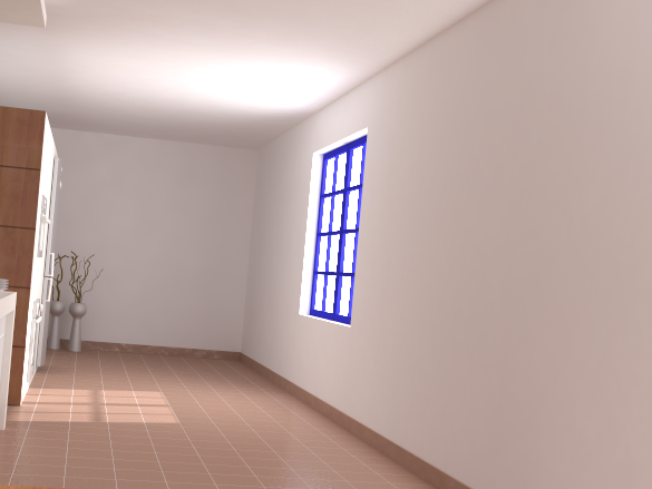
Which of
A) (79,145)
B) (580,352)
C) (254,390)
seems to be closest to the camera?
(580,352)

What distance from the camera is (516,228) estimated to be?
4.53 metres

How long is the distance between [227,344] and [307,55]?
5.65 meters

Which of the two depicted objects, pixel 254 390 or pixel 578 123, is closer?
pixel 578 123

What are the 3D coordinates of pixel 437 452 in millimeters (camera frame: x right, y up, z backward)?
(581, -1092, -5195)

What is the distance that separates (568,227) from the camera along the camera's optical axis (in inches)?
160

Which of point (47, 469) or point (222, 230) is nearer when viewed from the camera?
point (47, 469)

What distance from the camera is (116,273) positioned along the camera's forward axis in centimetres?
1129

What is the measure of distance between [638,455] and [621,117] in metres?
1.23

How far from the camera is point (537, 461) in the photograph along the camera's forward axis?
4.11 meters

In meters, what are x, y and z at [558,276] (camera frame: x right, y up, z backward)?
(0.94, -0.13, -4.09)

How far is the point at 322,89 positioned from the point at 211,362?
14.2 ft

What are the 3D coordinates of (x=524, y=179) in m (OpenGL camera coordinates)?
(0.88, 0.29, -4.51)

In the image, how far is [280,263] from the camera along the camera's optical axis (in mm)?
9777

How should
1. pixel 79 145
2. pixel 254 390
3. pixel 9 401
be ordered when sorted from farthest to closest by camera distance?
1. pixel 79 145
2. pixel 254 390
3. pixel 9 401

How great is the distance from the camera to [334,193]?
326 inches

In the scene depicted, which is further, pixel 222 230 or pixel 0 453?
pixel 222 230

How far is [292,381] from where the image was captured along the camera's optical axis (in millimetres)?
8731

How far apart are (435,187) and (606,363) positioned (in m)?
2.14

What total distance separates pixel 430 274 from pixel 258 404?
106 inches

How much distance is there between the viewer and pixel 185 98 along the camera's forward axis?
857 centimetres

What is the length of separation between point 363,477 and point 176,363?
5559 millimetres

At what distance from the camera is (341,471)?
5.32 meters
